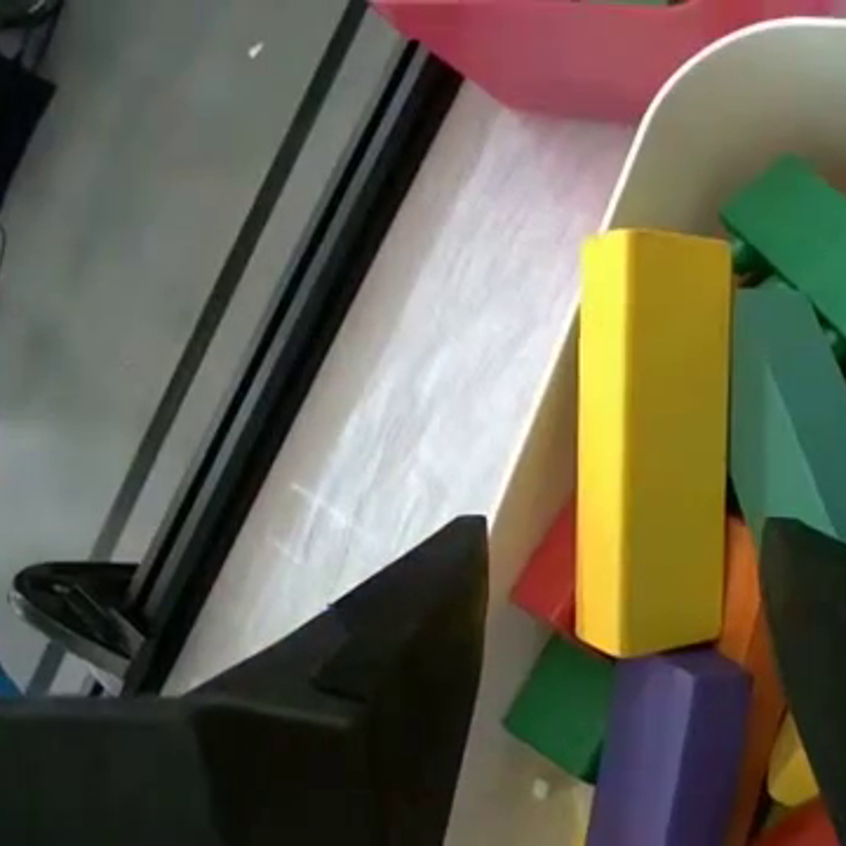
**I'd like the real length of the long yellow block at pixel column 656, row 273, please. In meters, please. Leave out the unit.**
0.075

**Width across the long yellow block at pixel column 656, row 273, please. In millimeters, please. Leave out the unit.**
27

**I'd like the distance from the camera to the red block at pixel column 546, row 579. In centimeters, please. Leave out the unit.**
15.5

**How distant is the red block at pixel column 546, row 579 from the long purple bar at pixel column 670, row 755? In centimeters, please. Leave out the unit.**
4.0

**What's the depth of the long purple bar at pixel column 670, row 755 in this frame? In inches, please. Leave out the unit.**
5.4

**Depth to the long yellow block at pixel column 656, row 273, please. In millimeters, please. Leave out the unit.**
136

